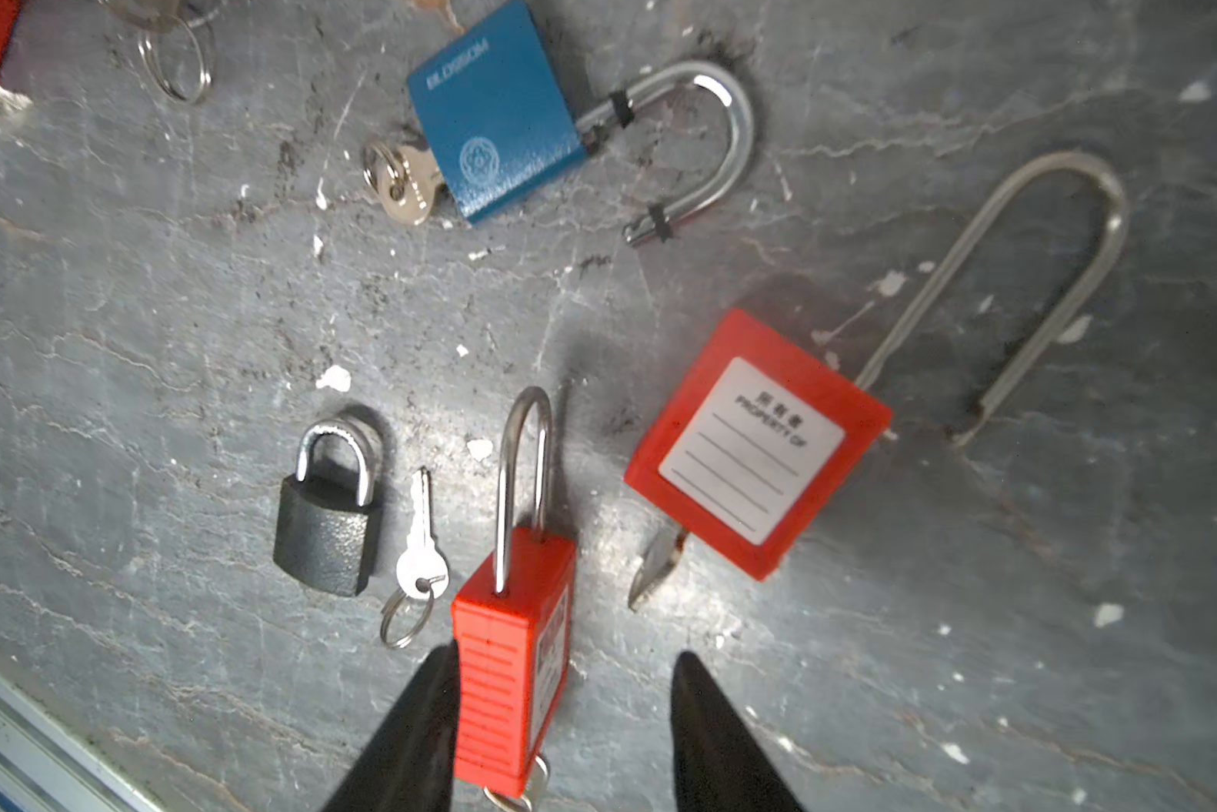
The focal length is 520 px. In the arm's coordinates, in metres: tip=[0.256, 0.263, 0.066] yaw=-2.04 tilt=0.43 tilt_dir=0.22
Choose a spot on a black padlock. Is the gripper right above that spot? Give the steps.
Black padlock: at (326, 545)
Going straight down, the gripper lands at: (612, 540)
Gap right in the image ≈ -0.086 m
Gap up in the image ≈ -0.007 m
Image right, in the arm's axes = (cos(yaw), sin(yaw)) = (cos(-2.04), sin(-2.04)) = (-0.452, -0.892)
Image up, in the arm's axes = (-sin(yaw), cos(yaw)) = (0.892, -0.452)
Move = gap right · image right + gap up · image up = -0.086 · (-0.452, -0.892) + (-0.007) · (0.892, -0.452) = (0.033, 0.080) m
New position = tip + move = (0.256, 0.263) + (0.033, 0.080) = (0.289, 0.343) m
Length of the move = √(0.033² + 0.080²) = 0.087 m
Lined up (within 0.02 m)? 0.087 ≥ 0.02, so no
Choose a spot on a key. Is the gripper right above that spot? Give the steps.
Key: at (418, 567)
Going straight down, the gripper lands at: (612, 540)
Gap right in the image ≈ -0.063 m
Gap up in the image ≈ -0.016 m
Image right, in the arm's axes = (cos(yaw), sin(yaw)) = (cos(-2.04), sin(-2.04)) = (-0.452, -0.892)
Image up, in the arm's axes = (-sin(yaw), cos(yaw)) = (0.892, -0.452)
Move = gap right · image right + gap up · image up = -0.063 · (-0.452, -0.892) + (-0.016) · (0.892, -0.452) = (0.014, 0.063) m
New position = tip + move = (0.256, 0.263) + (0.014, 0.063) = (0.270, 0.326) m
Length of the move = √(0.014² + 0.063²) = 0.065 m
Lined up (within 0.02 m)? 0.065 ≥ 0.02, so no
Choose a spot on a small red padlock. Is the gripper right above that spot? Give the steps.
Small red padlock: at (511, 609)
Going straight down, the gripper lands at: (612, 540)
Gap right in the image ≈ -0.016 m
Gap up in the image ≈ -0.001 m
Image right, in the arm's axes = (cos(yaw), sin(yaw)) = (cos(-2.04), sin(-2.04)) = (-0.452, -0.892)
Image up, in the arm's axes = (-sin(yaw), cos(yaw)) = (0.892, -0.452)
Move = gap right · image right + gap up · image up = -0.016 · (-0.452, -0.892) + (-0.001) · (0.892, -0.452) = (0.006, 0.015) m
New position = tip + move = (0.256, 0.263) + (0.006, 0.015) = (0.262, 0.278) m
Length of the move = √(0.006² + 0.015²) = 0.016 m
Lined up (within 0.02 m)? 0.016 < 0.02, so yes
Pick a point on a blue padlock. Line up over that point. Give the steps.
Blue padlock: at (505, 138)
Going straight down, the gripper lands at: (612, 540)
Gap right in the image ≈ -0.024 m
Gap up in the image ≈ 0.099 m
Image right, in the arm's axes = (cos(yaw), sin(yaw)) = (cos(-2.04), sin(-2.04)) = (-0.452, -0.892)
Image up, in the arm's axes = (-sin(yaw), cos(yaw)) = (0.892, -0.452)
Move = gap right · image right + gap up · image up = -0.024 · (-0.452, -0.892) + 0.099 · (0.892, -0.452) = (0.099, -0.023) m
New position = tip + move = (0.256, 0.263) + (0.099, -0.023) = (0.355, 0.240) m
Length of the move = √(0.099² + (-0.023)²) = 0.102 m
Lined up before the move (within 0.02 m)? 0.102 ≥ 0.02, so no
